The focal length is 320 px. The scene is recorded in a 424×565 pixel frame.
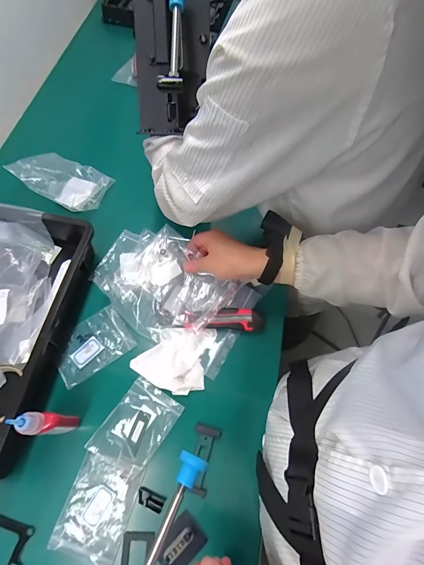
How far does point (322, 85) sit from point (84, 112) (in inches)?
36.77

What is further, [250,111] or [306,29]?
[250,111]

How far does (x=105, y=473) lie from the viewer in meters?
0.48

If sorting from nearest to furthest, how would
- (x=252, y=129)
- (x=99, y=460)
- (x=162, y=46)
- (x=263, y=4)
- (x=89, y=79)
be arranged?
(x=263, y=4) → (x=252, y=129) → (x=162, y=46) → (x=99, y=460) → (x=89, y=79)

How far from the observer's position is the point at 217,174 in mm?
422

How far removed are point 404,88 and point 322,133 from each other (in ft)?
0.32

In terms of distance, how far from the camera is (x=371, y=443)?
26.6 centimetres

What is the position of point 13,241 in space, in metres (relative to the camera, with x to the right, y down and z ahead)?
(-0.379, -0.078, 0.612)

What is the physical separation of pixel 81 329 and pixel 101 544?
320mm

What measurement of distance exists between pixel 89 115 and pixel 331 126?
3.039 ft

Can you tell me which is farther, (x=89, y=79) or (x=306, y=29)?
(x=89, y=79)

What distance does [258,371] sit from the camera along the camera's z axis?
0.58 metres

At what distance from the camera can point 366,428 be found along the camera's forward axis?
0.904 ft

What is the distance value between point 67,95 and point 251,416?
1.05 meters

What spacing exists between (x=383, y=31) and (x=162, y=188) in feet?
1.05

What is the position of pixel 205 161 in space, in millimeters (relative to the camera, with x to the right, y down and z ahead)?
(-8, -156, 414)

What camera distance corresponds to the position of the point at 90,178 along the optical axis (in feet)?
2.26

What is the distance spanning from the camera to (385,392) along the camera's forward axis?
0.911 ft

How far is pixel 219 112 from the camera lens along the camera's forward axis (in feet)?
1.16

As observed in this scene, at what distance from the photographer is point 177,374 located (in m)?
0.53

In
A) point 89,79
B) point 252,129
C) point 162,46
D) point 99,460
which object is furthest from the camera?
point 89,79

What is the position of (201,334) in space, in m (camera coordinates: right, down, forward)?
(-0.018, 0.093, 0.569)
